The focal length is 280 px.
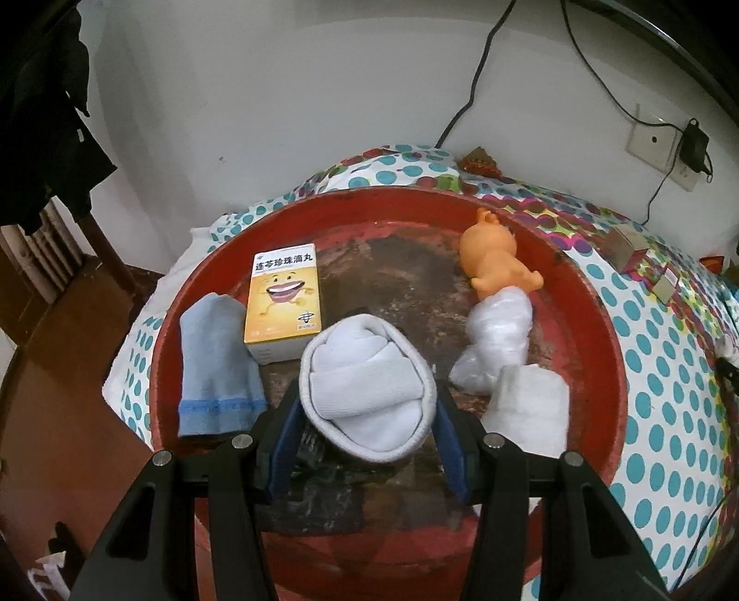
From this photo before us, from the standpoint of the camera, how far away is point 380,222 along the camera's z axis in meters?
0.279

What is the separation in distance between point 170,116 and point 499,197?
687mm

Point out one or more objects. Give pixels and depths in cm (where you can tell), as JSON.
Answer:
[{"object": "crumpled clear plastic bag", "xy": [494, 342]}, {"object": "blue sock", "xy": [215, 370], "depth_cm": 14.3}, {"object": "orange rubber toy", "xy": [494, 259], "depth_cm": 18.3}, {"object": "white folded sock", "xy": [531, 407], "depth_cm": 10.8}, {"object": "yellow medicine box", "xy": [283, 301], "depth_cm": 18.3}, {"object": "round red tray", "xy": [596, 333], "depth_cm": 15.8}]

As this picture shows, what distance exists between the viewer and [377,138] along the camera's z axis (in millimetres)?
387

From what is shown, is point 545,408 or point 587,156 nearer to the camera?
point 545,408

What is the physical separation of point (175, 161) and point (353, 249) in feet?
2.032

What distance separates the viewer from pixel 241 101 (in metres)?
0.370

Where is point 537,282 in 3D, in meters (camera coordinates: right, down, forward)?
(0.120, -0.022, 0.175)

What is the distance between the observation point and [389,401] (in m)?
0.094

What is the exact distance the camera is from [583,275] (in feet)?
0.585

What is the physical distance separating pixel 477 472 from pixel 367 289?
17.7cm

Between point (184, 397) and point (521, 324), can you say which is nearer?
point (184, 397)

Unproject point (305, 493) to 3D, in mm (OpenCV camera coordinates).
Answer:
(-34, 97, 129)

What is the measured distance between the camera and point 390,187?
0.856 feet

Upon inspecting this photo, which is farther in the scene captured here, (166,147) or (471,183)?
(166,147)

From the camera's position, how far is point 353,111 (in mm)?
357

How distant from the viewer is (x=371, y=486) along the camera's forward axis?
13.8 centimetres

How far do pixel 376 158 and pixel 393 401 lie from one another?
33.0 centimetres
